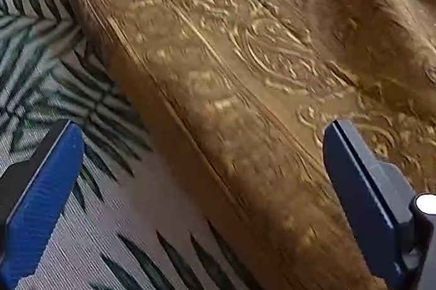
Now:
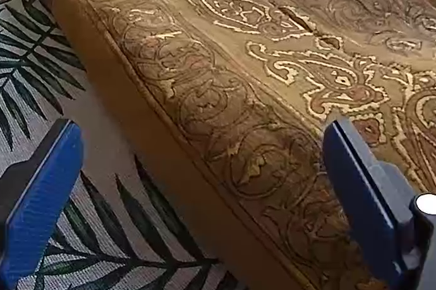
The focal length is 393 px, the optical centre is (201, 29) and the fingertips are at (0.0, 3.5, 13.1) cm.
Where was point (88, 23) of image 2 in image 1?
[149, 92]
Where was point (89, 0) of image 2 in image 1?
[146, 66]
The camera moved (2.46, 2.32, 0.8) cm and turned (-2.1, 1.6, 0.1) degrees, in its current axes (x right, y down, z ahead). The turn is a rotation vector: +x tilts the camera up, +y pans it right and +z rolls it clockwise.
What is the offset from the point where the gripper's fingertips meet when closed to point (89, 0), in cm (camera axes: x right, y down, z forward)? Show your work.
In image 1: (146, 66)
Lens distortion: small
Corrected for the turn = (146, 66) rotated by (2.1, -1.6, -0.1) degrees = (135, 52)
Disparity in y = 52 - 0 = 52 px
Pixels from centre = 52 - 29 = 23 px
Depth = (focal length · move down - pixels from centre · move ahead) / disparity = (393 · 2.32 - 23 · 0.8) / 52 = (911.76 - 18.4) / 52 = 893.36 / 52 = 17.2 cm
Right of the camera ≈ -5.1 cm
Down from the camera ≈ -1.3 cm
Offset = (right, down, depth) - fingertips = (-5.1, -1.3, 17.2) - (0.0, 3.5, 13.1) = (-5.1, -4.8, 4.1) cm
Would closing now pinch that exact spot? no
